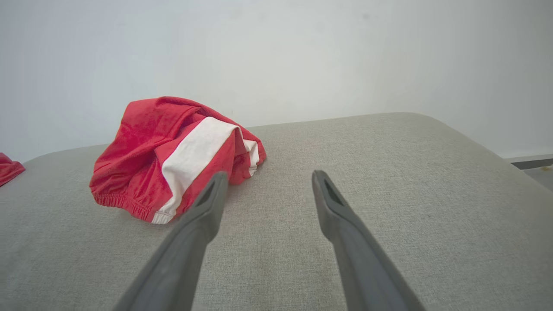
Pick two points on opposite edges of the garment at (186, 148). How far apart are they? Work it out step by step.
Actual size ≈ 14.9 cm
Opposite edges: (146, 221), (209, 108)
Size in the image = √((209 - 146)² + (221 - 108)²) = 129 px
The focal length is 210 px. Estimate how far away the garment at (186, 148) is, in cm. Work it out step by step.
Depth = focal length · actual size / size in the image = 210 · 14.9 / 129 = 24.3 cm
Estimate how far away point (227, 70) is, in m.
0.58
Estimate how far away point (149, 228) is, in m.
0.25
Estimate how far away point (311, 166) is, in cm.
31.5
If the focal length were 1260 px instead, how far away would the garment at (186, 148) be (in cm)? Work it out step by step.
Depth = focal length · actual size / size in the image = 1260 · 14.9 / 129 = 145.5 cm
